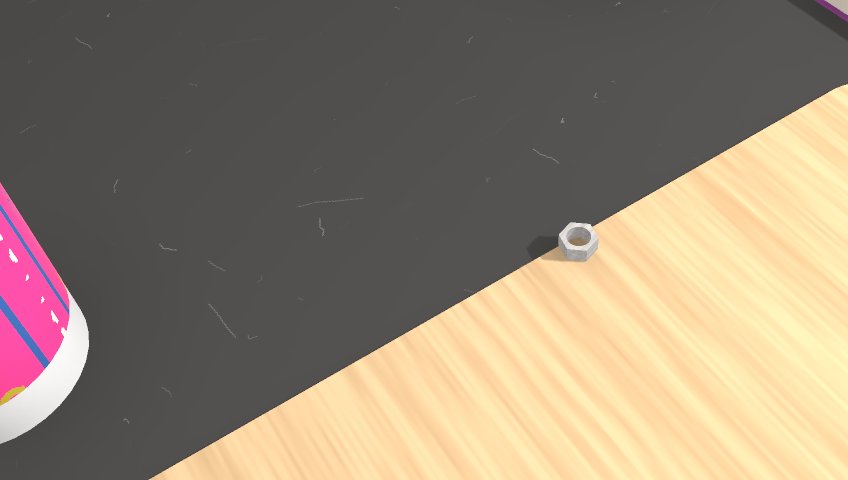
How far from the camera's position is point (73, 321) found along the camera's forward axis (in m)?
0.275

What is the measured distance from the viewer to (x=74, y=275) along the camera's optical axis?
0.985 feet

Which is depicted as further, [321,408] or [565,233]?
[565,233]

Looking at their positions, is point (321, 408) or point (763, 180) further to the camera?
point (763, 180)

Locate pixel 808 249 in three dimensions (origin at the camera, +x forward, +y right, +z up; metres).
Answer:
(0.280, 0.106, -0.003)

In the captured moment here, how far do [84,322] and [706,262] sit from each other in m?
0.175

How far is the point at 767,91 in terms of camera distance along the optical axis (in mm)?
321

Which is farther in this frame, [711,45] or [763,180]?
[711,45]

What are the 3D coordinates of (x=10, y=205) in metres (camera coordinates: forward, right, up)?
(0.247, -0.101, 0.008)

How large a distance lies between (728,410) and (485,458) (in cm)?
6.2

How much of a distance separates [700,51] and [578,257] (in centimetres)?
9.8

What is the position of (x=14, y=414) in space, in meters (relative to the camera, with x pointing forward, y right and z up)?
(0.262, -0.106, -0.045)

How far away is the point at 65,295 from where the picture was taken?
27.3 centimetres

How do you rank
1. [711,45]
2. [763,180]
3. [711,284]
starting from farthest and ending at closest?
[711,45], [763,180], [711,284]

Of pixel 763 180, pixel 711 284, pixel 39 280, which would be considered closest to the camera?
pixel 39 280

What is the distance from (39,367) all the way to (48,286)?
0.021 meters

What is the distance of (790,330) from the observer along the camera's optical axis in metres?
0.264

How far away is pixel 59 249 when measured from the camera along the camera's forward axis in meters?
0.307

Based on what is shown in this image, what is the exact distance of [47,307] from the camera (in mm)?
259

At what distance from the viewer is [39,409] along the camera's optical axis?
267 millimetres

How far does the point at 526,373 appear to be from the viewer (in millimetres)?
264

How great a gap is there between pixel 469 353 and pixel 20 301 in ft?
0.373

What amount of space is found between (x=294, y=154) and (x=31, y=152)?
0.293ft
